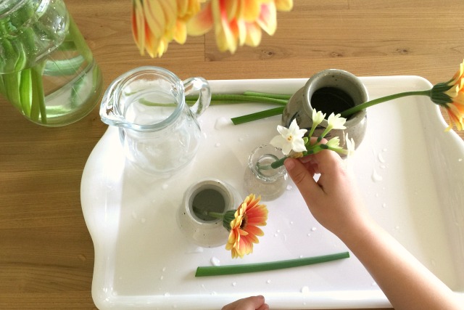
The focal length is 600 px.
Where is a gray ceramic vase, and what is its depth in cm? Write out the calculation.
Location: (329, 102)
Opposite edges: (288, 102), (365, 109)
Span in pixels = sqrt((365 - 288)**2 + (109 - 102)**2) = 77 px
Real span ~ 7.7 cm
Distance = focal length * real span / span in pixels = 600 * 7.7 / 77 = 60.0 cm
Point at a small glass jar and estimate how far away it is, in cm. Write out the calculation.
Location: (202, 204)
Opposite edges: (196, 244), (217, 179)
Span in pixels = sqrt((217 - 196)**2 + (244 - 179)**2) = 68 px
Real span ~ 7.2 cm
Distance = focal length * real span / span in pixels = 600 * 7.2 / 68 = 63.5 cm
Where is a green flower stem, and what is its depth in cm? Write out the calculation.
Location: (267, 265)
Opposite edges: (195, 274), (349, 256)
Span in pixels = sqrt((349 - 195)**2 + (274 - 256)**2) = 155 px
Real span ~ 16.7 cm
Distance = focal length * real span / span in pixels = 600 * 16.7 / 155 = 64.6 cm
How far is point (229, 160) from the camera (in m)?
0.70
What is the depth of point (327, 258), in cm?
65.3
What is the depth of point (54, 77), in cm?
69.2
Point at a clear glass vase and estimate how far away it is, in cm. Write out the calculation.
Location: (265, 173)
Opposite edges: (263, 144), (267, 200)
Span in pixels = sqrt((267 - 263)**2 + (200 - 144)**2) = 56 px
Real span ~ 6.2 cm
Distance = focal length * real span / span in pixels = 600 * 6.2 / 56 = 66.4 cm
